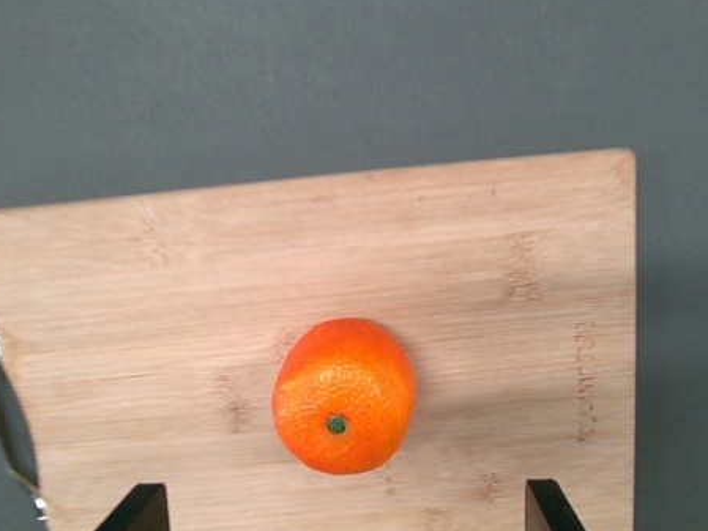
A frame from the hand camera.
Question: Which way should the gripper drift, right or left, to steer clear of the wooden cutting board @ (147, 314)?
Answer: Right.

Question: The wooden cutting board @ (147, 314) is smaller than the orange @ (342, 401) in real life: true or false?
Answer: False.

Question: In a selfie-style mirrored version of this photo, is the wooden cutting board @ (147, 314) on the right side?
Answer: Yes.

